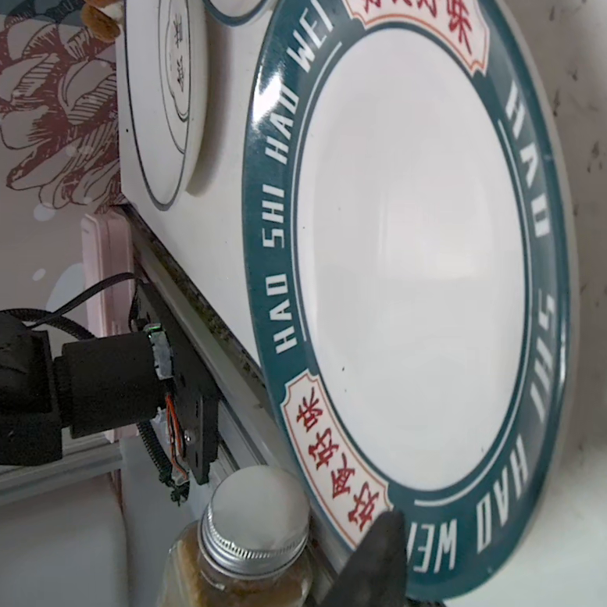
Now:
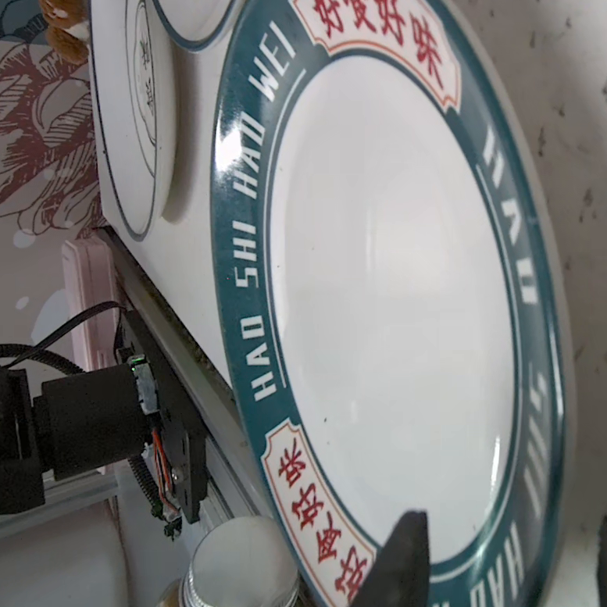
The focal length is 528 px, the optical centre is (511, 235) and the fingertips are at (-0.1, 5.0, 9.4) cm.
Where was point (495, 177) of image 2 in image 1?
[516, 129]
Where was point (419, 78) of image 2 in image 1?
[450, 46]
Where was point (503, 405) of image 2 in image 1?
[513, 336]
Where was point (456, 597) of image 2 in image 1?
[464, 512]
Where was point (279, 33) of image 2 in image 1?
[319, 8]
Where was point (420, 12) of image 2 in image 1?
out of view
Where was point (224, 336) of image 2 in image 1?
[249, 293]
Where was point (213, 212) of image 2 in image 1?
[245, 176]
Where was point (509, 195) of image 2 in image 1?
[528, 142]
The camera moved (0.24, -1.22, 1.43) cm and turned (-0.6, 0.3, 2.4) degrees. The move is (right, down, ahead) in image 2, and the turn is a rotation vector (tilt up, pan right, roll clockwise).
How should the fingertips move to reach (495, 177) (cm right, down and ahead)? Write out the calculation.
Same point in image 1: (516, 129)
Lens distortion: small
Without the rotation = (516, 129) rotated by (0.6, -0.3, -2.4) degrees = (509, 123)
Disparity in y = 123 - 177 = -54 px
Pixels from centre = 123 - 235 = -112 px
Depth = (focal length · move down - pixels from centre · move ahead) / disparity = (528 · (-1.22) - (-112) · 1.43) / (-54) = (-644.16 - (-160.16)) / (-54) = -484 / (-54) = 9.0 cm
Right of the camera = (x - centre x) · depth / focal length = (495 - 511) · 9.0 / 528 = -0.3 cm
Down from the camera = (y - centre y) · depth / focal length = (177 - 235) · 9.0 / 528 = -1.0 cm
Offset = (right, down, depth) - fingertips = (-0.3, -1.0, 9.0) - (-0.1, 5.0, 9.4) = (-0.2, -6.0, -0.4) cm
Between the fingers? no
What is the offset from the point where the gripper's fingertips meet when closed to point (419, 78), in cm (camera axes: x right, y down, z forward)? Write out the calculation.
Same point in image 1: (450, 46)
Lens distortion: small, but non-square pixels can throw off triangulation
Depth by eye ≈ 11.5 cm
Right of the camera ≈ -2.0 cm
Down from the camera ≈ -3.2 cm
Offset = (right, down, depth) - fingertips = (-2.0, -3.2, 11.5) - (-0.1, 5.0, 9.4) = (-1.9, -8.2, 2.1) cm
Between the fingers? no
